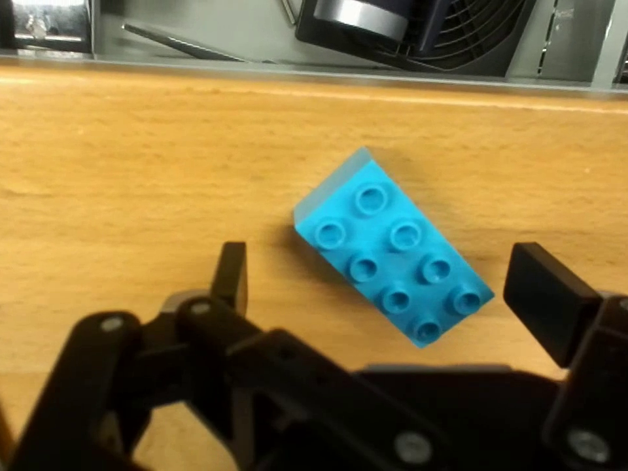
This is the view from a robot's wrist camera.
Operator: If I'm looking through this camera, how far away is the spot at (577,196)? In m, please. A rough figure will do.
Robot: around 0.20 m
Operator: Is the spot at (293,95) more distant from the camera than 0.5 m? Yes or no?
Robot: no
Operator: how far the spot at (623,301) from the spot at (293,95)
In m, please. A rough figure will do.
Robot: around 0.12 m
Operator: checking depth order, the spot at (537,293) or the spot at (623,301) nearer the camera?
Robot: the spot at (623,301)
